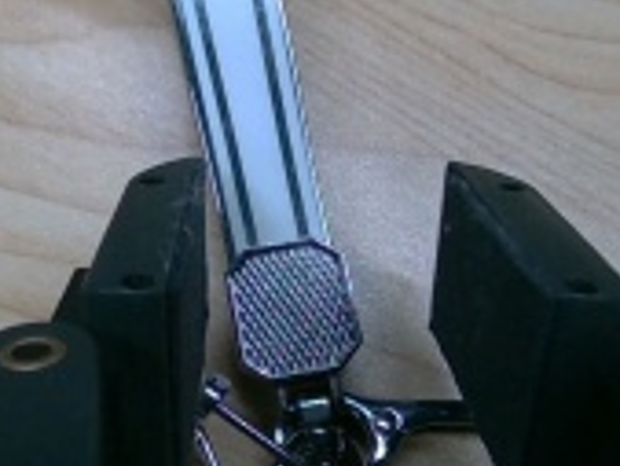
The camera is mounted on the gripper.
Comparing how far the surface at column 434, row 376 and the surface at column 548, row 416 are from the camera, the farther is the surface at column 434, row 376.
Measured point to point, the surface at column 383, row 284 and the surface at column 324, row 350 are 2.0 cm apart.
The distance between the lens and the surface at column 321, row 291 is 10.7 cm.
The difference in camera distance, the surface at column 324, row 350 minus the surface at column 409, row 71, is -3.0 cm.
